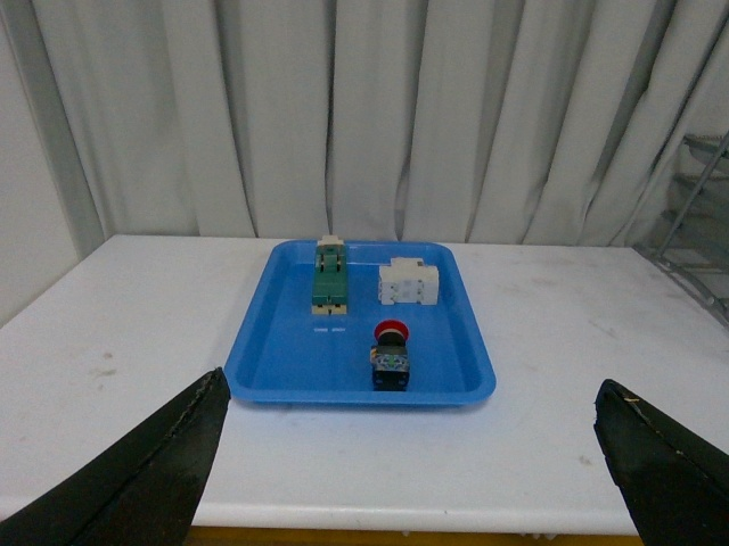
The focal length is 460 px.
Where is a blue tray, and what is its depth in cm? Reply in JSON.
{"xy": [275, 364], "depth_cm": 48.4}
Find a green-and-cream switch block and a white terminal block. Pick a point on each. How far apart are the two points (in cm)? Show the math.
Green-and-cream switch block: pixel (332, 276), depth ≈ 58.3 cm
White terminal block: pixel (409, 283), depth ≈ 57.0 cm
Gap across the image ≈ 9.8 cm
Depth gap = 58.3 − 57.0 = 1.3 cm
Straight-line distance = √(gap across the image² + depth gap²) = √(9.8² + 1.3²) = 9.9 cm
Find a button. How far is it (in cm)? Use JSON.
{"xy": [390, 356], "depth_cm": 44.8}
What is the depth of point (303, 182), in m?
0.677
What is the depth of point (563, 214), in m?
0.702
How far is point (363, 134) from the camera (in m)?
0.627
